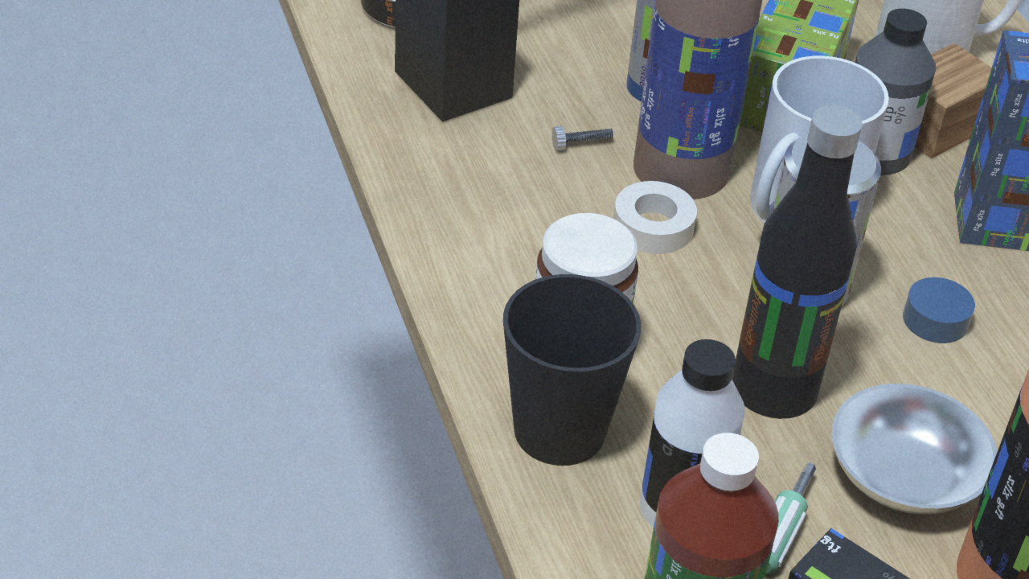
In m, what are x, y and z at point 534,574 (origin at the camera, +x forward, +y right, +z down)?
(1.070, 0.012, 0.175)

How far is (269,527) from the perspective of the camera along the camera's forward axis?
218.7 centimetres

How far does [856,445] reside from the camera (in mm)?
1153

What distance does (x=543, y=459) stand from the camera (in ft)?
3.721

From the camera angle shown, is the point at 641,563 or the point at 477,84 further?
the point at 477,84

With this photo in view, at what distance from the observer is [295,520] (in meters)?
2.197

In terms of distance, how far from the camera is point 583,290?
1.122 metres

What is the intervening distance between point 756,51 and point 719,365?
42.1cm

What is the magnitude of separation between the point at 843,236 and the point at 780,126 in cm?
20.3

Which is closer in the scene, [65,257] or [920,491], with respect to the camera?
[920,491]

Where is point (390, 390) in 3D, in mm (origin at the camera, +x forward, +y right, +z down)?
(2370, -169, 137)

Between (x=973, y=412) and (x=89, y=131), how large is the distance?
188.6cm

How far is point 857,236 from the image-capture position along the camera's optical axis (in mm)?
1205

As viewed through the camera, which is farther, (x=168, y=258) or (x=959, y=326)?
(x=168, y=258)

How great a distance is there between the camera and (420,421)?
2.331m

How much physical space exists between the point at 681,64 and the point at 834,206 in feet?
0.760

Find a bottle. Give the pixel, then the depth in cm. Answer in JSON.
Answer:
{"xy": [902, 84], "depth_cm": 131.4}

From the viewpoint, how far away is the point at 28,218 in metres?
2.578
